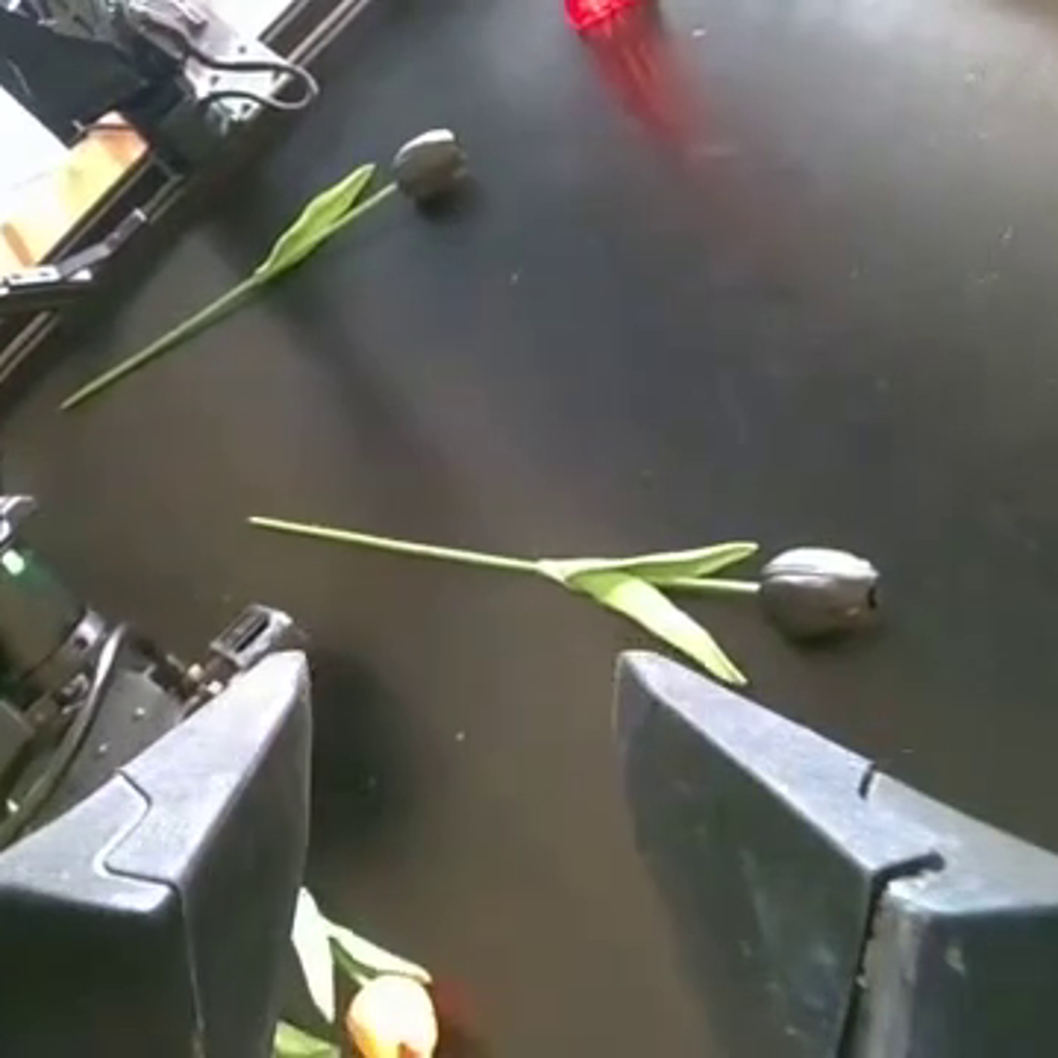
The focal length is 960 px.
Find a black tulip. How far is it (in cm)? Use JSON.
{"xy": [818, 577], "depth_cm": 38.3}
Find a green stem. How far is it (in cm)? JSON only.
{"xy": [483, 559], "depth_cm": 49.2}
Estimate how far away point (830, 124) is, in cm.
49.3
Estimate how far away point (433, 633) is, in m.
0.49
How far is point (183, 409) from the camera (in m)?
0.64
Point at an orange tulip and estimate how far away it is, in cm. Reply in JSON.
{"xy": [386, 1009], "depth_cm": 40.4}
